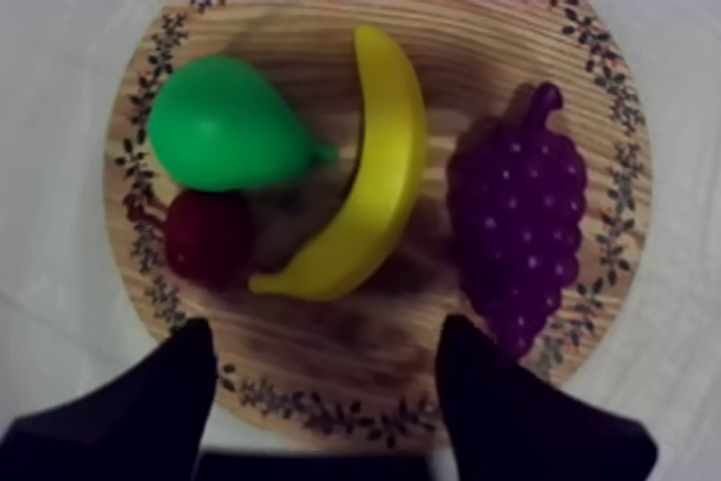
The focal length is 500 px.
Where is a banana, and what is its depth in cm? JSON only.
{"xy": [341, 256], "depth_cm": 23.2}
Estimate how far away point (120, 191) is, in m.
0.261
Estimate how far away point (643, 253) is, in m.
0.250
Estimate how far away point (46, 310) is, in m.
0.284
